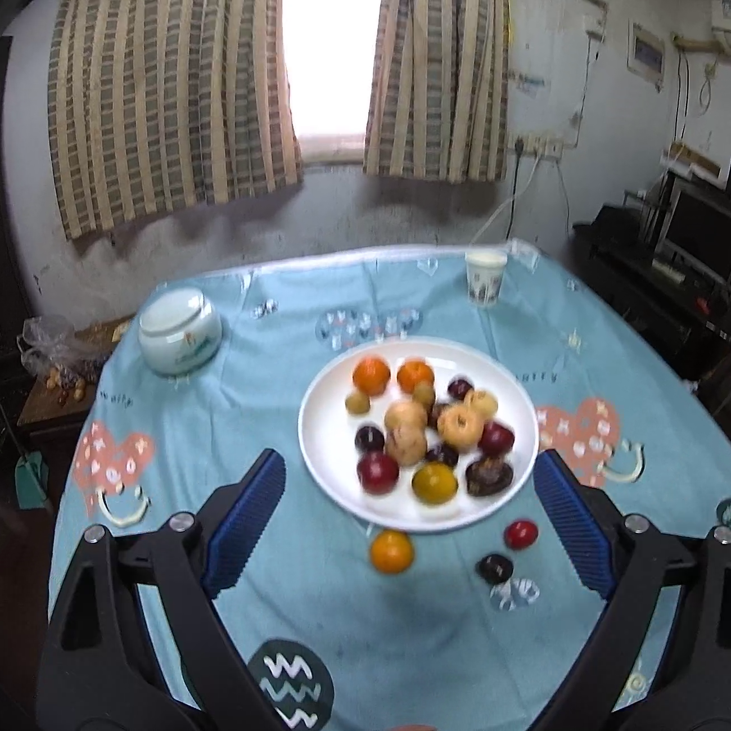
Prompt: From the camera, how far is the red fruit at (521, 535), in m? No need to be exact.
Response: Approx. 0.27 meters

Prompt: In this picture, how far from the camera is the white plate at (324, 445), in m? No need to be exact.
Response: Approx. 0.35 meters

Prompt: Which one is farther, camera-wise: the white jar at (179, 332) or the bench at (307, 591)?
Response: The white jar

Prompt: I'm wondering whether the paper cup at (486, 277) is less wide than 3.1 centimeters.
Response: No

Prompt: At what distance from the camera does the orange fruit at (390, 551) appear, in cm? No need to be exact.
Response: Approx. 25 centimeters

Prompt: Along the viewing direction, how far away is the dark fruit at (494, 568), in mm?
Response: Approx. 249 millimeters

